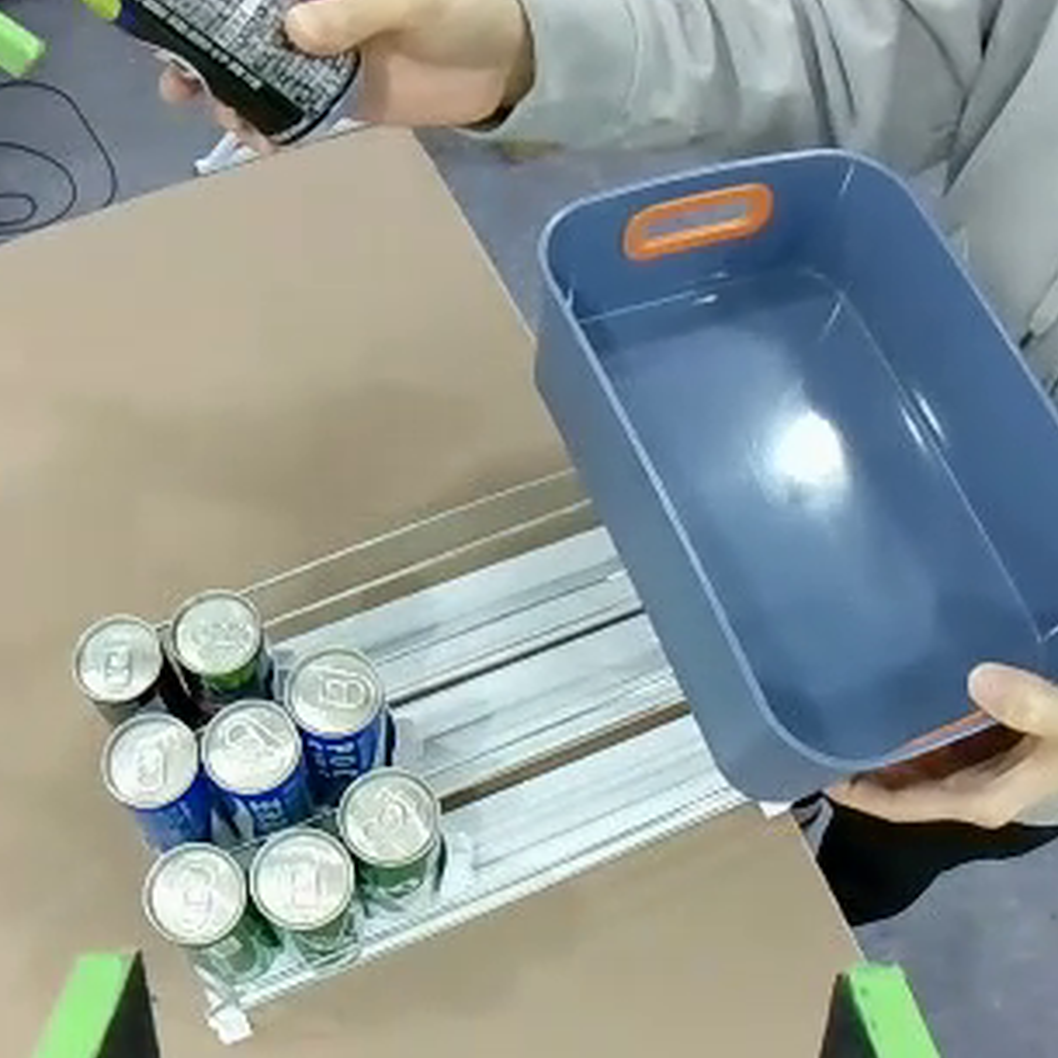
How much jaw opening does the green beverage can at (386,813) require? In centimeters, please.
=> approx. 5 cm
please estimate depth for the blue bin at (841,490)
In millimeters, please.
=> approx. 592 mm
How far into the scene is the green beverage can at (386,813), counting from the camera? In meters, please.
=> approx. 0.62 m
